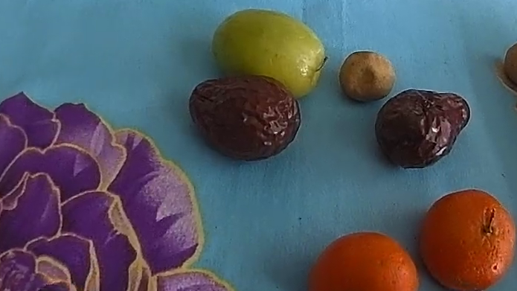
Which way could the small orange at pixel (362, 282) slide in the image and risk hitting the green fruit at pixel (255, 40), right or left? left
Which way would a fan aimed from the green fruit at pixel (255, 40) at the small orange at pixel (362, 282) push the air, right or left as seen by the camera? right
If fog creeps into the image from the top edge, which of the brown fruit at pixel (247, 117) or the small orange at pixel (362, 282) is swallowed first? the brown fruit
